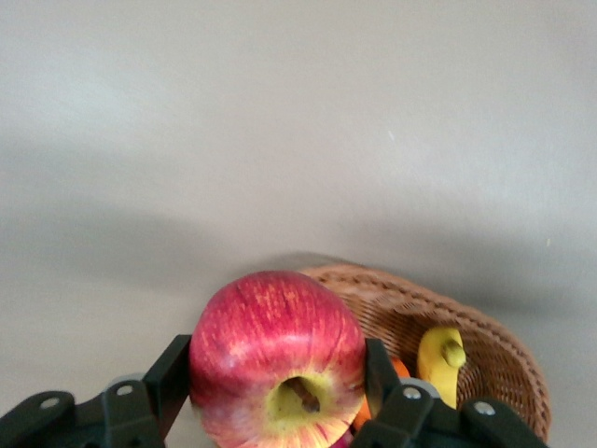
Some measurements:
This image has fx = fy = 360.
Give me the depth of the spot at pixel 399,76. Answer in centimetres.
Somewhere near 34.1 centimetres.
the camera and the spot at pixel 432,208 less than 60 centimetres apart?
yes
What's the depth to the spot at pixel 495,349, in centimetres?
I'd say 33.6 centimetres.
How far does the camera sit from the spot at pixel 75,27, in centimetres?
About 32.1 centimetres from the camera.
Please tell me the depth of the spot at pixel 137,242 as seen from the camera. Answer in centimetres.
Its depth is about 35.6 centimetres.
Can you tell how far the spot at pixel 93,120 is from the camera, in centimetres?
I'd estimate 33.5 centimetres.
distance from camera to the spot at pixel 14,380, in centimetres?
About 37.3 centimetres.
